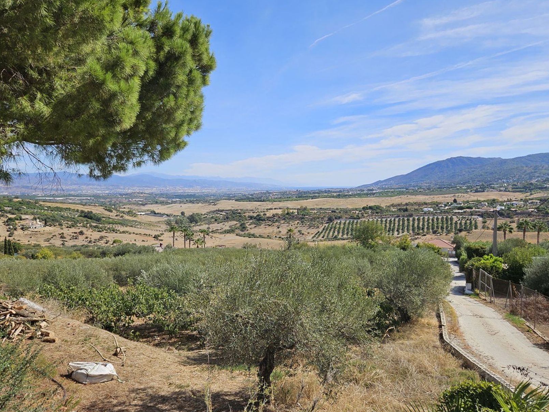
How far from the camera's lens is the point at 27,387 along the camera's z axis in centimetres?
513

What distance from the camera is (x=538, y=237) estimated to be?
1875 inches

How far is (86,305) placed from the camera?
1191 cm

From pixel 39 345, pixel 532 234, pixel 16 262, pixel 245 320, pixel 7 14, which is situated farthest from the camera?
pixel 532 234

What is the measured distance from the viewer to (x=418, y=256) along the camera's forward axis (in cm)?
1752

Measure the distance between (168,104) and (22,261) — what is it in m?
18.6

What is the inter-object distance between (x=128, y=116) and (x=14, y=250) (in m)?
41.9

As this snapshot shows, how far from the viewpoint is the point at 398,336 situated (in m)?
14.5

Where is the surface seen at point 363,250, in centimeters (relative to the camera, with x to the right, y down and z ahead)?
(744, 380, 2963)

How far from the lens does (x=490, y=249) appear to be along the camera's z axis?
3875 cm

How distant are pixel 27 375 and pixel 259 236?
7396 centimetres

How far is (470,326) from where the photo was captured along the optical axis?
51.8ft

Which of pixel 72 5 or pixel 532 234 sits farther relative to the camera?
pixel 532 234

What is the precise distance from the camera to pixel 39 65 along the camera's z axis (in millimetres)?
5059

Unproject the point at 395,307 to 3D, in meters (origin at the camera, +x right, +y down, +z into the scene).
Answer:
(5.79, 4.88, 16.86)

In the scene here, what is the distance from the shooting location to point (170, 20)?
23.0ft

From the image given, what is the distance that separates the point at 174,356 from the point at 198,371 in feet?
4.98

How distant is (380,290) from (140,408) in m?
13.1

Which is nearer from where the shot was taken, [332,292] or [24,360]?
[24,360]

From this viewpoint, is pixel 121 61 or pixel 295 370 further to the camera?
pixel 295 370

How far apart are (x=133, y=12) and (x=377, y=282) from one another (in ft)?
49.5

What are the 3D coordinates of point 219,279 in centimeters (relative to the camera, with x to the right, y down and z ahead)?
(-118, 157, 747)

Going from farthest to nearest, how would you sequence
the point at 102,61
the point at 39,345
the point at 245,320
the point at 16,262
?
the point at 16,262, the point at 39,345, the point at 245,320, the point at 102,61
